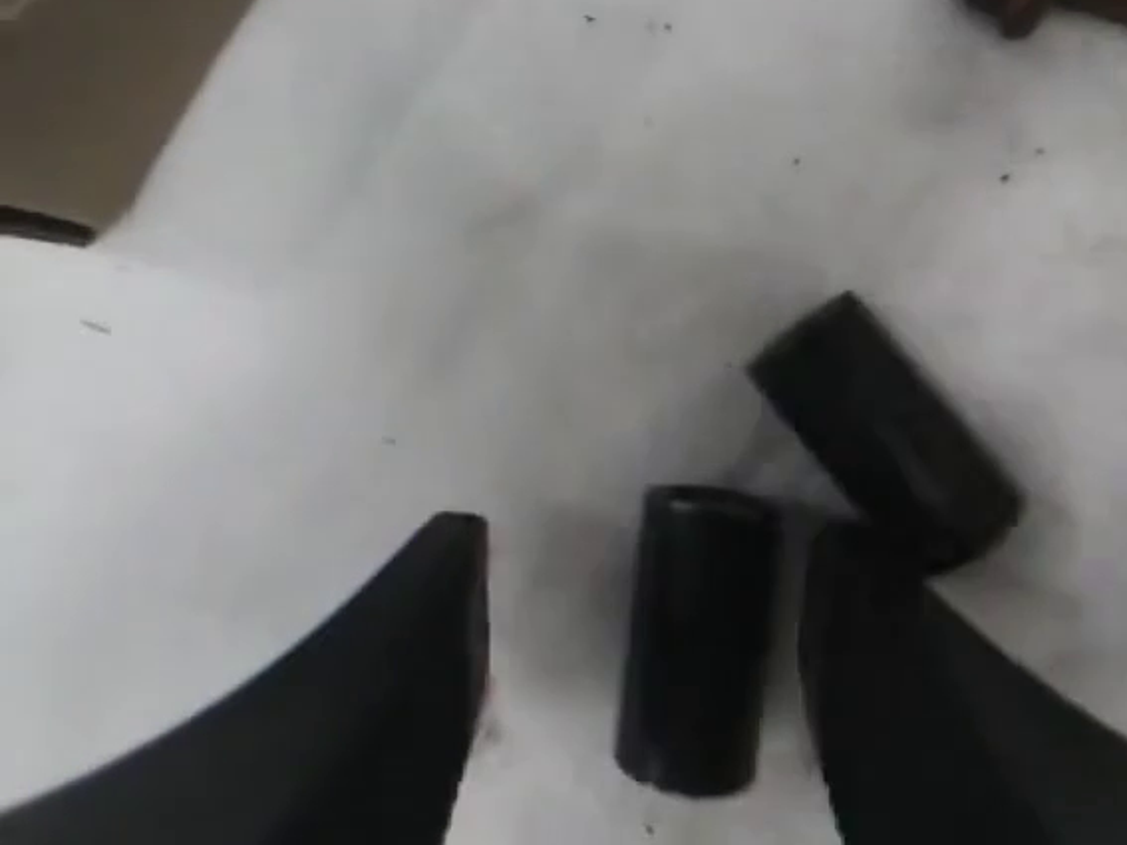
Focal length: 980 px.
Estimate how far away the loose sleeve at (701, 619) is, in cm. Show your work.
True size ≈ 3.5 cm
Edge pixels: (682, 795), (716, 488)
Size in pixels = √((716 − 682)² + (795 − 488)²) = 309 px
Depth = focal length × true size ÷ size in pixels = 980 × 3.5 ÷ 309 = 11.1 cm
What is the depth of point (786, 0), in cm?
13.6
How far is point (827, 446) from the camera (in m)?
0.121
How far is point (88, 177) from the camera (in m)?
0.136
